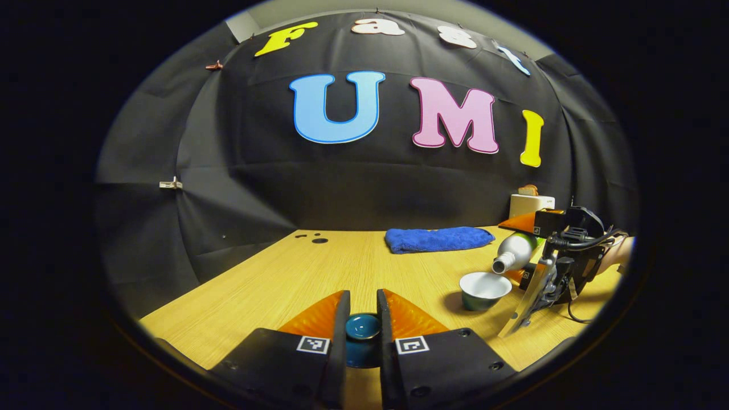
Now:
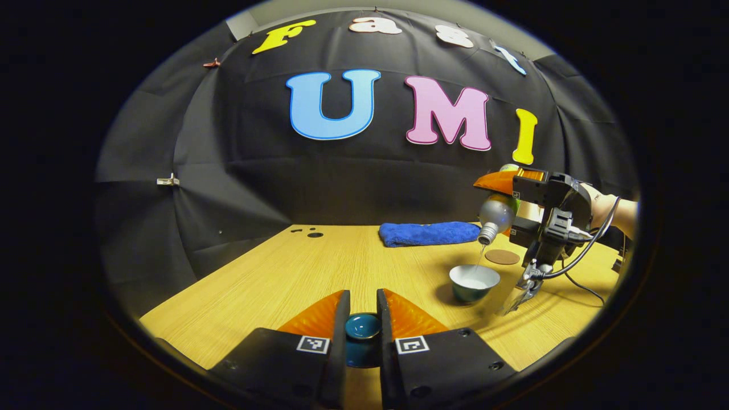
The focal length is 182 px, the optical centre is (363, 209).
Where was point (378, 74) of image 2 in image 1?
[382, 76]
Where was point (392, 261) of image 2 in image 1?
[399, 268]
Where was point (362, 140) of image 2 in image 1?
[368, 144]
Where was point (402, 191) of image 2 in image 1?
[409, 195]
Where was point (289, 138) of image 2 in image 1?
[293, 141]
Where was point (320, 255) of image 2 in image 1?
[325, 262]
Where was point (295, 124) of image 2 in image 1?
[299, 127]
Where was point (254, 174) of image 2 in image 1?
[258, 178]
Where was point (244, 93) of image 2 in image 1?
[248, 96]
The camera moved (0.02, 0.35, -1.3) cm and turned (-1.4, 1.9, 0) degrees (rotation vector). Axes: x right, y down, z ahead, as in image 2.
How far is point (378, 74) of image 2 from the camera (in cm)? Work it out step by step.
In image 1: (382, 76)
Lens distortion: too large to triangulate
Depth by eye ≈ 49.4 cm
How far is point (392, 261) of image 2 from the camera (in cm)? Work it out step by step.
In image 1: (399, 268)
Lens distortion: too large to triangulate
Depth by eye ≈ 39.5 cm
